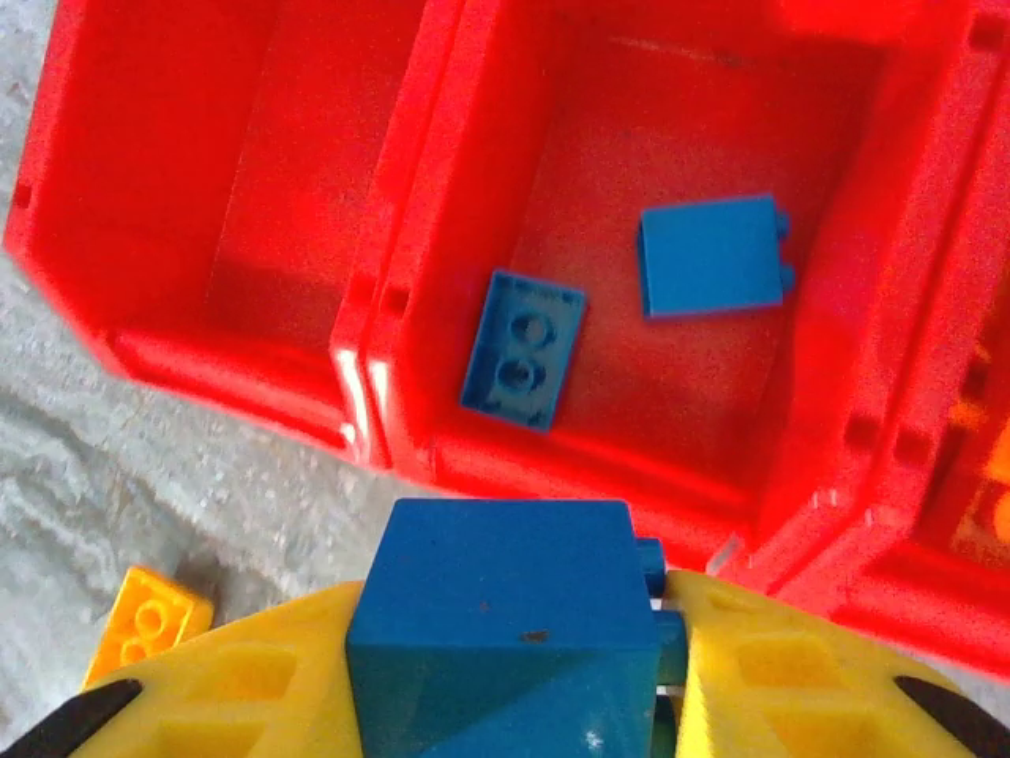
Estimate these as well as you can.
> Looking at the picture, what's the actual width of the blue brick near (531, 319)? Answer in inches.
1.2
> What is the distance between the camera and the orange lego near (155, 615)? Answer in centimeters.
23.9
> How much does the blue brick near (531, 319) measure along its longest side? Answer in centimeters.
4.6
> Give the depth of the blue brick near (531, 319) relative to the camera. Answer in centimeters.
20.2
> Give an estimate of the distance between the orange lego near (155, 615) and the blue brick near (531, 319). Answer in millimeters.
187
